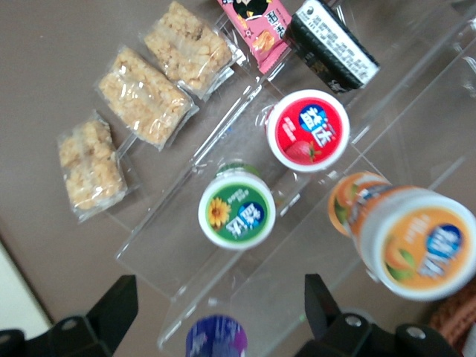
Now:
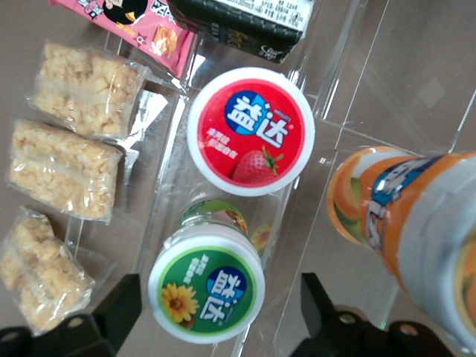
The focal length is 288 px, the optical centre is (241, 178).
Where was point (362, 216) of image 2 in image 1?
[351, 205]
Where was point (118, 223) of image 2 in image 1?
[159, 155]
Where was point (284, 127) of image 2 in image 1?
[329, 136]
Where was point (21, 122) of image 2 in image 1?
[128, 49]
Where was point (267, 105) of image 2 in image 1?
[325, 119]
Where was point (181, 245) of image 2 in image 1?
[235, 178]
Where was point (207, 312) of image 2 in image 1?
[231, 225]
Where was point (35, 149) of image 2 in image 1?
[129, 73]
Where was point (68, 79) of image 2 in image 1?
[178, 34]
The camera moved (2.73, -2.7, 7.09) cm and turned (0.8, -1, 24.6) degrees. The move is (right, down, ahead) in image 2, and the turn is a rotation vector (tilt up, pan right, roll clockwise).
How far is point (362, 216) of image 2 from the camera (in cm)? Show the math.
Same point in image 1: (351, 205)
Lens distortion: small
With the camera's turn undone = (351, 205) rotated by (-0.8, 1, -24.6) degrees = (359, 159)
Disparity in y = 159 - 216 = -57 px
Pixels from centre = 159 - 178 = -19 px
Depth = (focal length * move down - pixels from centre * move ahead) / disparity = (288 * (-2.7) - (-19) * 7.09) / (-57) = (-777.6 - (-134.71)) / (-57) = -642.89 / (-57) = 11.3 cm
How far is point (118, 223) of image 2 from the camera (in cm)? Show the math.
Same point in image 1: (159, 155)
Lens distortion: small
With the camera's turn undone = (159, 155) rotated by (-0.8, 1, -24.6) degrees = (163, 194)
Disparity in x = 163 - 118 = 45 px
Pixels from centre = 163 - 241 = -78 px
Depth = (focal length * move right - pixels from centre * move ahead) / disparity = (288 * 2.73 - (-78) * 7.09) / 45 = (786.24 - (-553.02)) / 45 = 1339.26 / 45 = 29.8 cm
